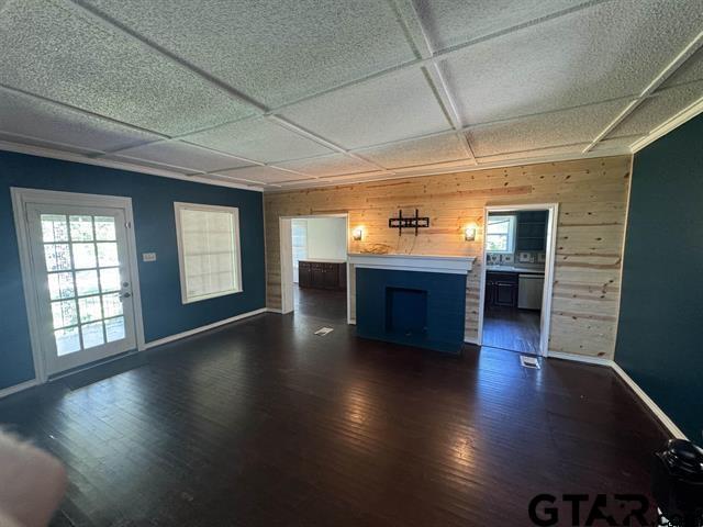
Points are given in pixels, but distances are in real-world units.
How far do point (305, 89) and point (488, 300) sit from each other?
19.7ft

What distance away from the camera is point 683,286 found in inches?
90.8

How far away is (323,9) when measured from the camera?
3.78 ft

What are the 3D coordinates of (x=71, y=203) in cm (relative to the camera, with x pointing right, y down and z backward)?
(-334, -72, -337)

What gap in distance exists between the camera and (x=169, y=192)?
14.4ft

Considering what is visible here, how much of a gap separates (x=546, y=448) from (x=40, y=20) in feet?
12.9

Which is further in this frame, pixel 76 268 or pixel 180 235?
pixel 180 235

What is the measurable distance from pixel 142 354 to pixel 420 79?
4.80 meters

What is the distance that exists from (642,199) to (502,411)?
270cm

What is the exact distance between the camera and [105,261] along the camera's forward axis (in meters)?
3.74

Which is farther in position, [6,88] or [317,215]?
[317,215]

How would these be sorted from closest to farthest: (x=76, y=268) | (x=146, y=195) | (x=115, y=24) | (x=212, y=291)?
1. (x=115, y=24)
2. (x=76, y=268)
3. (x=146, y=195)
4. (x=212, y=291)

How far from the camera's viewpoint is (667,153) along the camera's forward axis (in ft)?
8.49

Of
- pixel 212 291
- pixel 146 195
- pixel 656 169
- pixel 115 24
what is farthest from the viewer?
pixel 212 291

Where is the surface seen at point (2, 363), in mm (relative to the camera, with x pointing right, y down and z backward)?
(-3660, 1055, -2955)

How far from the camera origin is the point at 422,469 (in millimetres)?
2039

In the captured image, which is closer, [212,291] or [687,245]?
[687,245]

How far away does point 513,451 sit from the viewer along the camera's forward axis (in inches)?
86.7

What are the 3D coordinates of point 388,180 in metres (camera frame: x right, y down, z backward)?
(0.62, -1.40, -4.75)

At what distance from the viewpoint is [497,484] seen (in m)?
1.91

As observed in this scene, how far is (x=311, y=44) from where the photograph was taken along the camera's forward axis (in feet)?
4.47

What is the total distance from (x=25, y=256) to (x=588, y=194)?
656 cm

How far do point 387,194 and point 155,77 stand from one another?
362 cm
